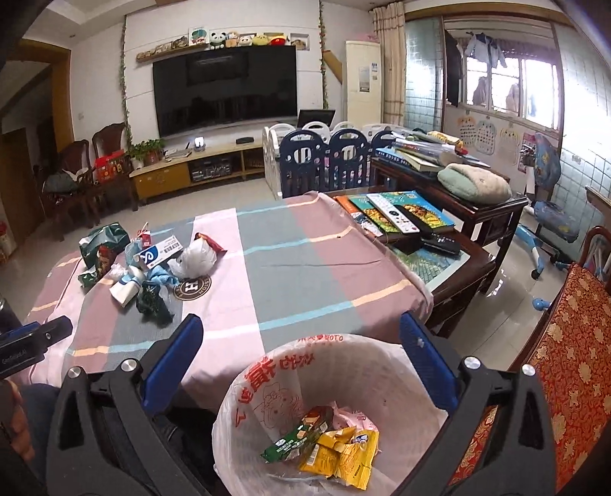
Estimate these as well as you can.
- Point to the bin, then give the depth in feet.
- [382, 355], 0.9 feet
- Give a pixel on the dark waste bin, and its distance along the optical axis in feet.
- I'd need a view that shows the dark waste bin, and this one doesn't.
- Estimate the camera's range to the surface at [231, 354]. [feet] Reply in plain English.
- Approximately 1.0 feet.
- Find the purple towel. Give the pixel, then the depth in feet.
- I can't spot any purple towel.
